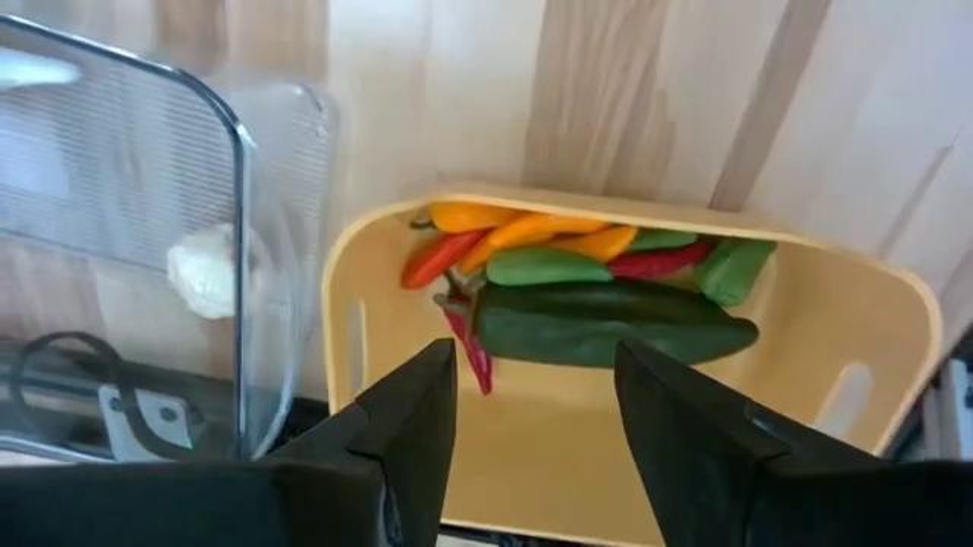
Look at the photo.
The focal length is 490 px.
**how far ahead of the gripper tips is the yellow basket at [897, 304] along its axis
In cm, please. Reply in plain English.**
Along where the gripper points, the separation between its tips and the yellow basket at [897, 304] is 5.2 cm.

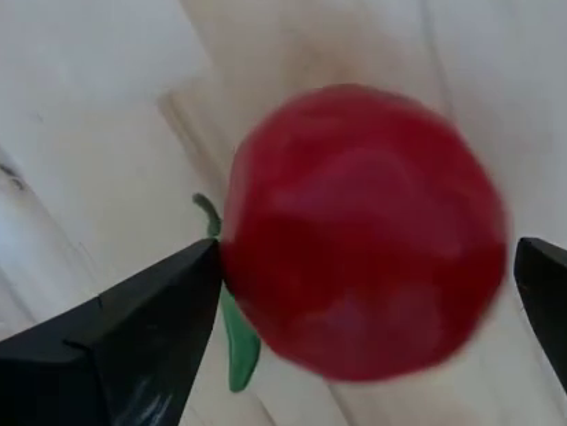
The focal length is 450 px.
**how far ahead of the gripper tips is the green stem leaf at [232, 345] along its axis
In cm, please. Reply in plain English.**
Along where the gripper points, the separation between its tips and the green stem leaf at [232, 345] is 2.3 cm.

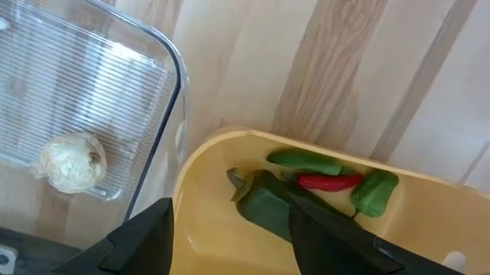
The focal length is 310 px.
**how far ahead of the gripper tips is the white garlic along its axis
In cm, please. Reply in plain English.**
Along where the gripper points, the separation between its tips and the white garlic is 9.4 cm.

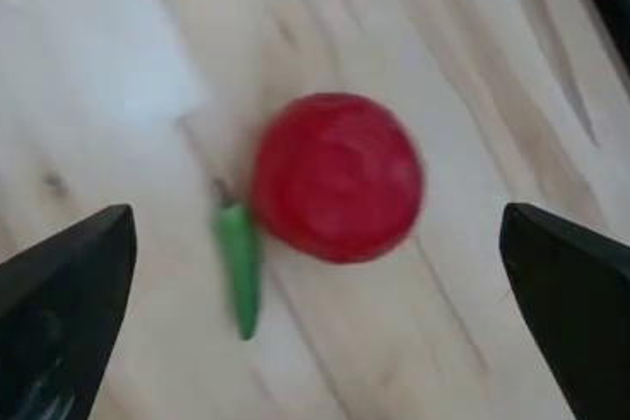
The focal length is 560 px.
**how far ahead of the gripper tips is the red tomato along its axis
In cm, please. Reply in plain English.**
Along where the gripper points, the separation between its tips and the red tomato is 8.3 cm.

